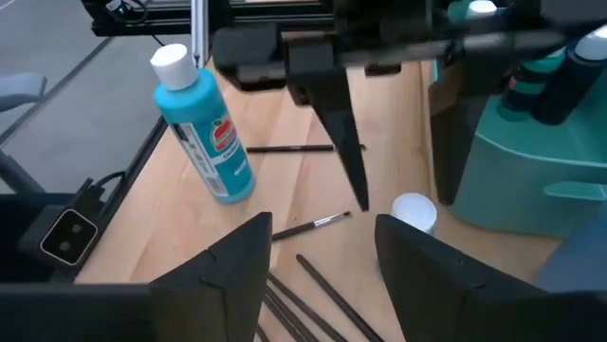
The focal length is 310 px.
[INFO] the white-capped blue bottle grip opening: 0.04 m
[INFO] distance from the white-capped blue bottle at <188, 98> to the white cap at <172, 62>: 0.03 m
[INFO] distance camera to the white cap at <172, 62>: 0.21 m
